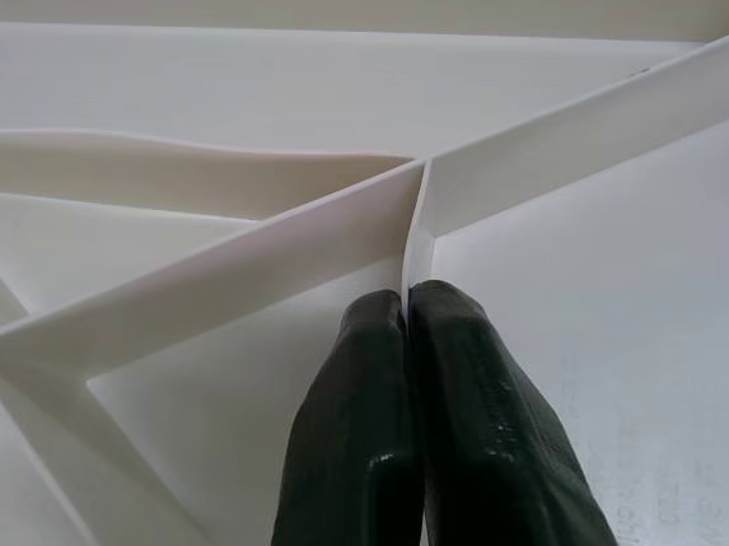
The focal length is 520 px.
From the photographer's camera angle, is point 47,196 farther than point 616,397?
Yes

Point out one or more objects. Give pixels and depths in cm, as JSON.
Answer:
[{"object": "table underside", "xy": [611, 336], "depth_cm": 11.1}]

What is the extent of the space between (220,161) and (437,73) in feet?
0.26

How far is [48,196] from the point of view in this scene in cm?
16.1

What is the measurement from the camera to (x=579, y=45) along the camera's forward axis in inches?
6.33

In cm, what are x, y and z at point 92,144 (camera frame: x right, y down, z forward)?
(-7.8, -3.7, 14.3)

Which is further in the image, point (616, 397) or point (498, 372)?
point (616, 397)

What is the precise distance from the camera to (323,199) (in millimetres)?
104

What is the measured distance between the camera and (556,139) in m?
0.12

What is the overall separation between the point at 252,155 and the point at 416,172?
0.168 ft

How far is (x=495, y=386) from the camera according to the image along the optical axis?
63mm

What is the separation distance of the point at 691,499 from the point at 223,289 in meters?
0.10

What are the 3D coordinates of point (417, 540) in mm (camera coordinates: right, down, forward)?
(7, 34, 64)

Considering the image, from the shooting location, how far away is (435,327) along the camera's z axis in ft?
0.24

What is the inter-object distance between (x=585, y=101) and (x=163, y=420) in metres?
0.12

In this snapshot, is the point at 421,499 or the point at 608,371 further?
the point at 608,371

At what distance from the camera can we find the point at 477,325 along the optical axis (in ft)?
0.24

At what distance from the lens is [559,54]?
0.16 m
